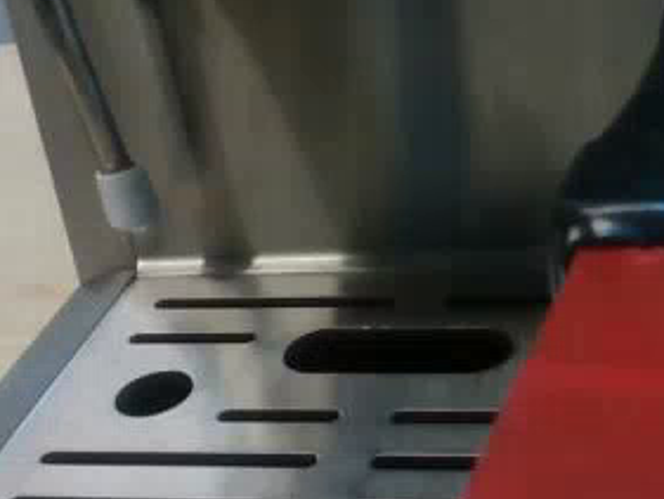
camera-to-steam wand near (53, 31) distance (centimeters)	36.1
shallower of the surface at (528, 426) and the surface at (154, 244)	surface at (528, 426)
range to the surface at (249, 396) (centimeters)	34.0
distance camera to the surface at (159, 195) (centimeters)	38.8
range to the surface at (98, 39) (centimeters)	36.8
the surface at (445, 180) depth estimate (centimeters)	36.3
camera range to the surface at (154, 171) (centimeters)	38.3
